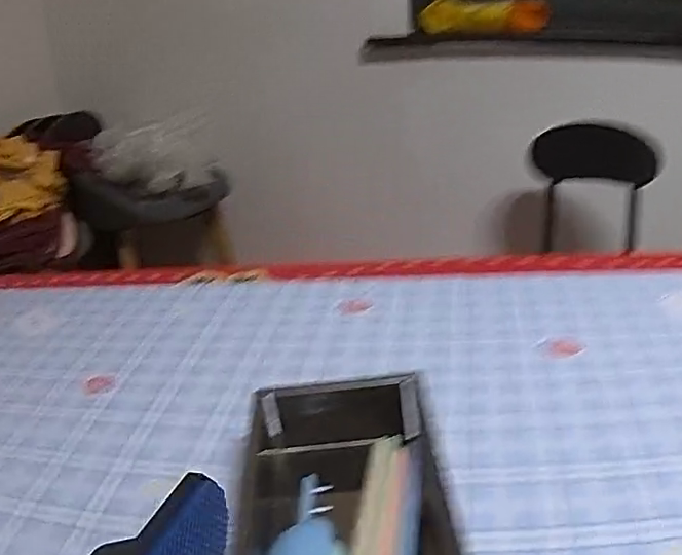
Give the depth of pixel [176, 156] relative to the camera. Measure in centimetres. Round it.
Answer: 115 centimetres
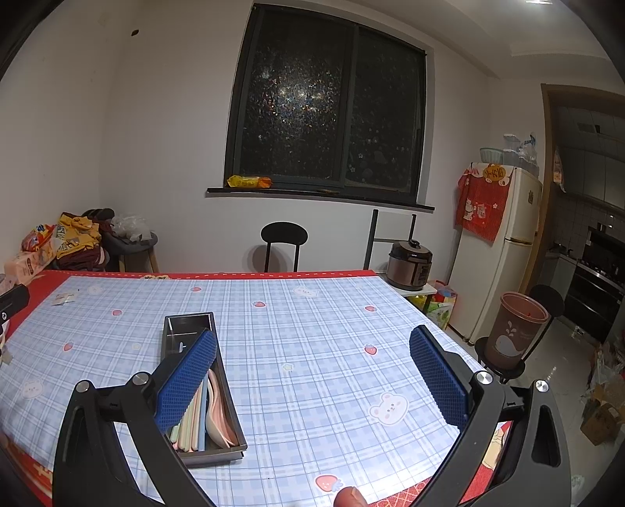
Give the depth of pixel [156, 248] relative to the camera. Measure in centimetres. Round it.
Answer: 123 centimetres
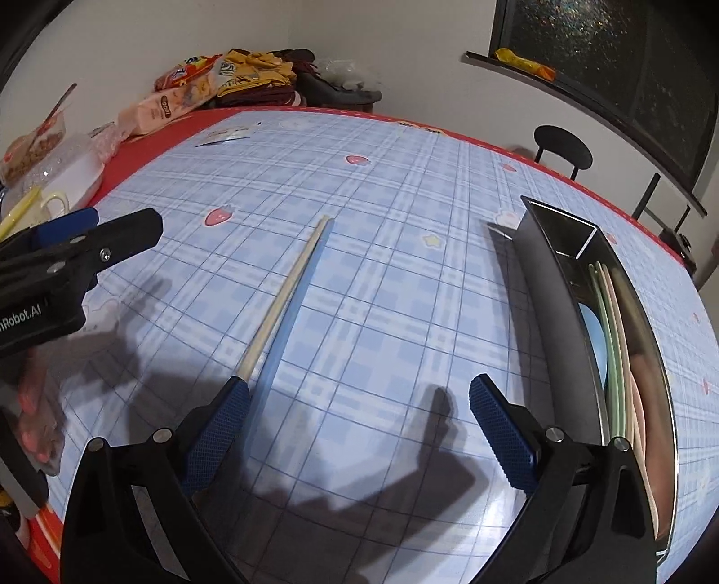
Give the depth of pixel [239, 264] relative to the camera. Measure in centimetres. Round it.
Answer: 17 centimetres
